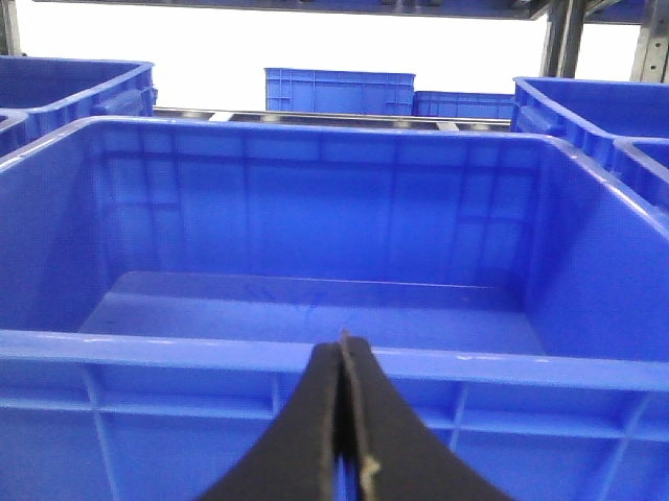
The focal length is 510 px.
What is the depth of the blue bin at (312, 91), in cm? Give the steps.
Real size ≈ 42.3 cm
Opposite edges: (267, 89), (413, 95)
Size in pixels = √((413 − 267)² + (95 − 89)²) = 146 px
Depth = focal length × real size ÷ size in pixels = 510 × 42.3 ÷ 146 = 147.8 cm
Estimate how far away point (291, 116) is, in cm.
113.9
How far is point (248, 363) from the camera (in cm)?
18.2
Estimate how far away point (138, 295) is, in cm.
49.4
